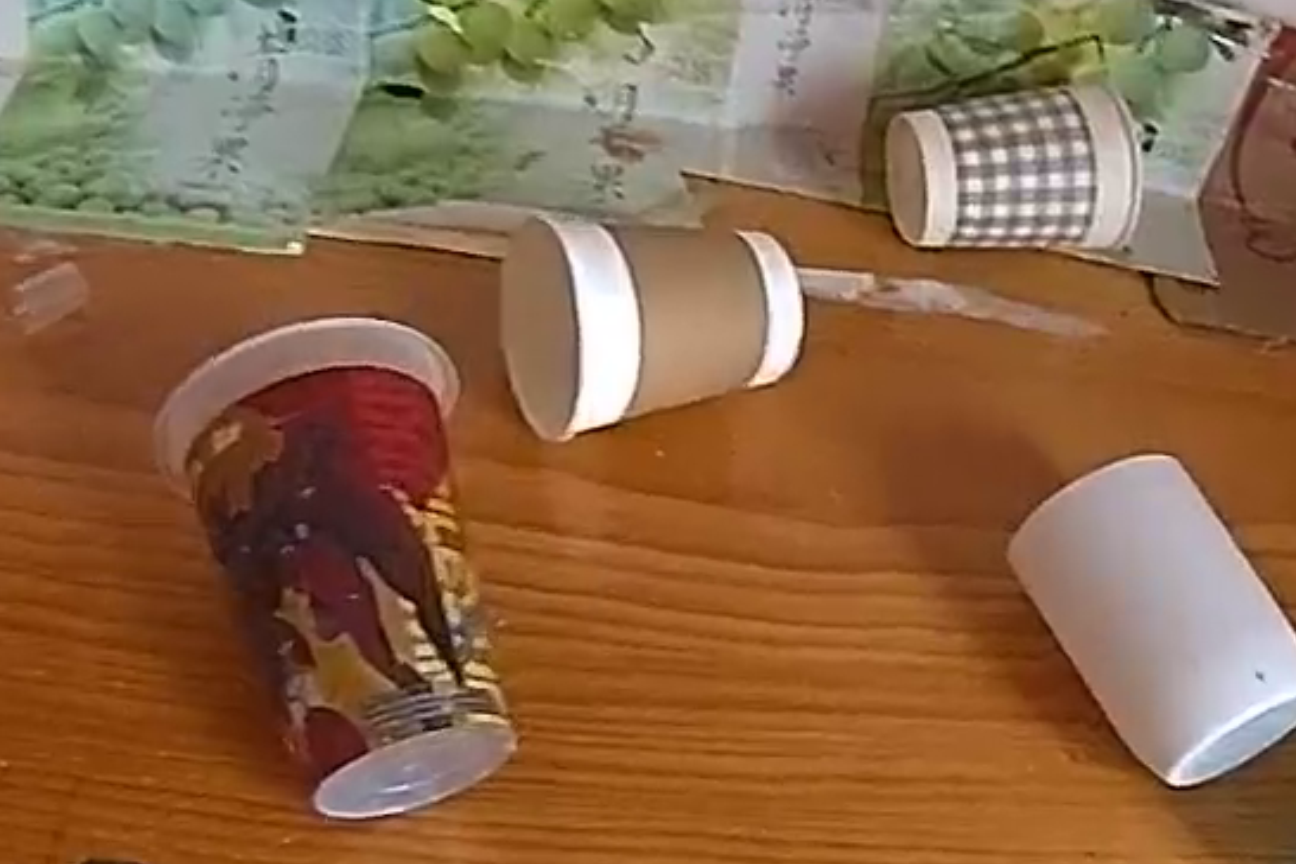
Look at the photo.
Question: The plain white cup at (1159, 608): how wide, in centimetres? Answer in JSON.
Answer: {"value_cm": 5.9}

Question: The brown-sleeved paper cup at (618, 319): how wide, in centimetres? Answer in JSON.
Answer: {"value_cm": 5.7}

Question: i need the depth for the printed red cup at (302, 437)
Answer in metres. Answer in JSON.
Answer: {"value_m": 0.359}

